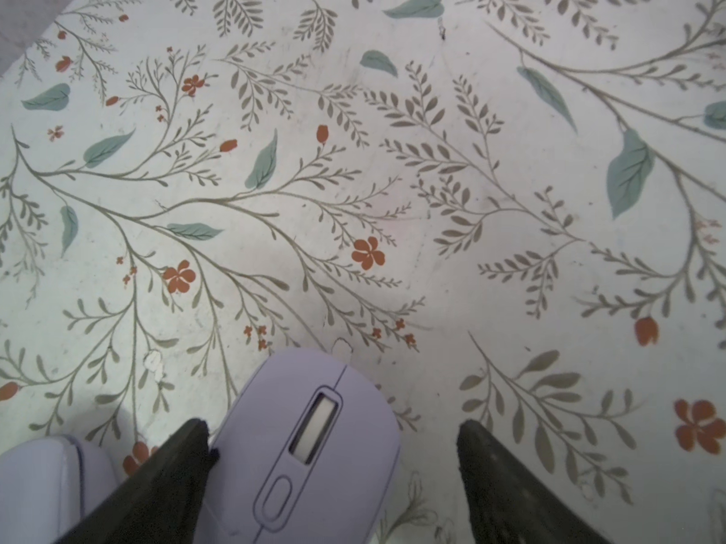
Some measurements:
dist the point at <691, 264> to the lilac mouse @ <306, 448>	0.161 metres
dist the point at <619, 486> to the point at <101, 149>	0.275 metres
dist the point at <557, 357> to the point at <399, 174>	0.097 metres
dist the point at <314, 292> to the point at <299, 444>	0.059 metres
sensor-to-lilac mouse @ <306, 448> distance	0.093 metres
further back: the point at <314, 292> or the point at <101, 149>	the point at <101, 149>
